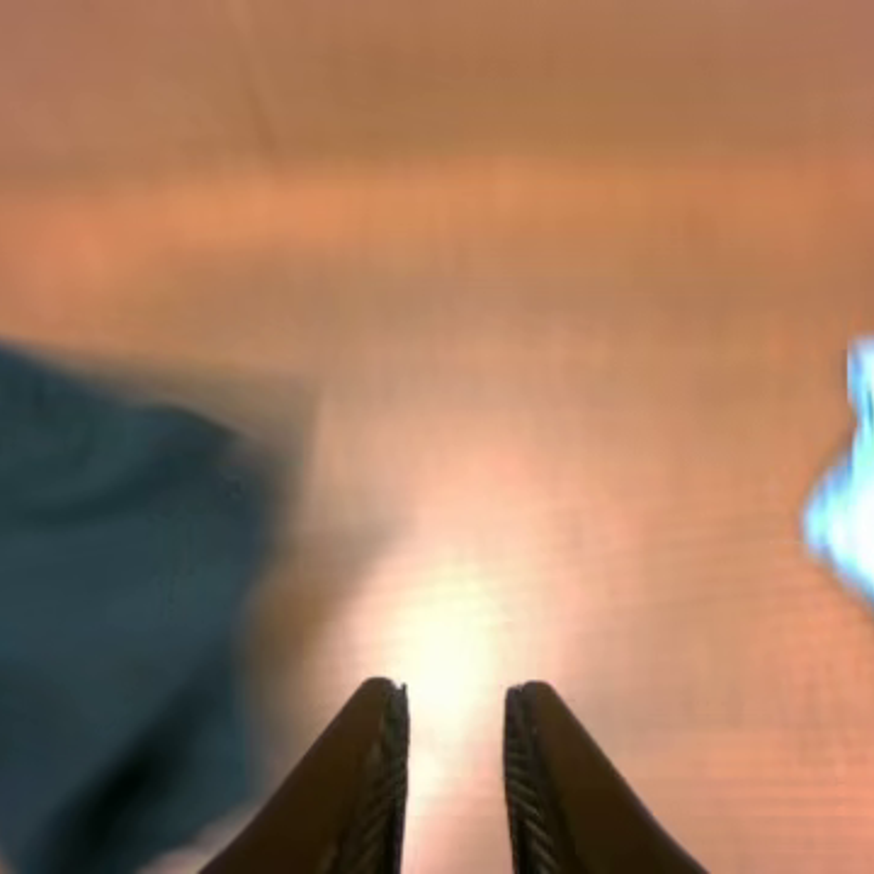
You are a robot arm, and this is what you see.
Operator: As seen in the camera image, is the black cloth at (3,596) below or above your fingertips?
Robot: Above.
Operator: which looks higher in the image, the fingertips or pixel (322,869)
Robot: The fingertips.
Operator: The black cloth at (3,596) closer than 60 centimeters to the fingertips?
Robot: Yes.
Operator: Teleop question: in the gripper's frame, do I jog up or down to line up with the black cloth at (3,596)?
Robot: Down.
